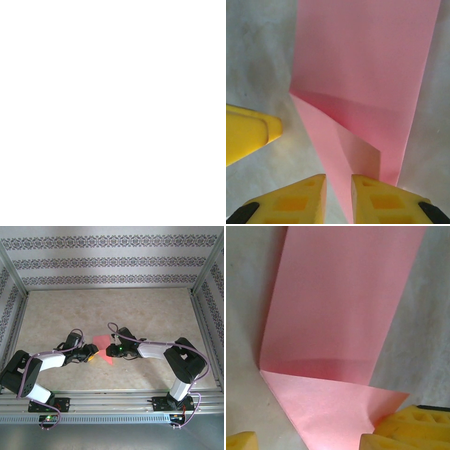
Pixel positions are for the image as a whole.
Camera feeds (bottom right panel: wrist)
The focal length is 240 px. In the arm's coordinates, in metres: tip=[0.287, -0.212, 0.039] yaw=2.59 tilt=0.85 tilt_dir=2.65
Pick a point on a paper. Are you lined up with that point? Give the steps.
Paper: pixel (344, 297)
Going straight down, the gripper lands at: (267, 417)
Offset right in the image ≈ 0.053 m
Offset up in the image ≈ 0.049 m
Image right, in the arm's axes = (cos(yaw), sin(yaw)) = (cos(2.59), sin(2.59)) = (-0.852, 0.524)
Image up, in the arm's axes = (-sin(yaw), cos(yaw)) = (-0.524, -0.852)
Move = offset right × image right + offset up × image up = 0.053 × (-0.852, 0.524) + 0.049 × (-0.524, -0.852) = (-0.071, -0.014) m
New position = tip + move = (0.287, -0.212) + (-0.071, -0.014) = (0.216, -0.226) m
Length of the move = √((-0.071)² + (-0.014)²) = 0.072 m
Lined up (within 0.02 m)? 0.072 ≥ 0.02, so no
